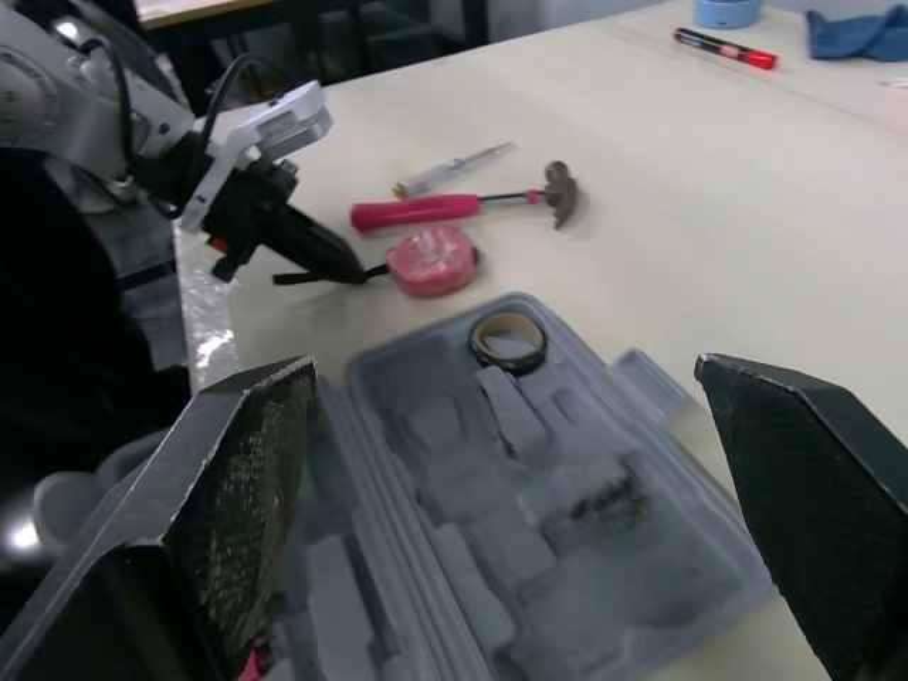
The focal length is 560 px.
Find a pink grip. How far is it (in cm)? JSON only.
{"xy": [427, 209], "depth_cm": 43.4}
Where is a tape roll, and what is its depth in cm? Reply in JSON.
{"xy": [500, 325], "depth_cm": 32.4}
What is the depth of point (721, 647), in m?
0.194
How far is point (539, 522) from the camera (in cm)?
23.7
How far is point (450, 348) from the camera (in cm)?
31.9
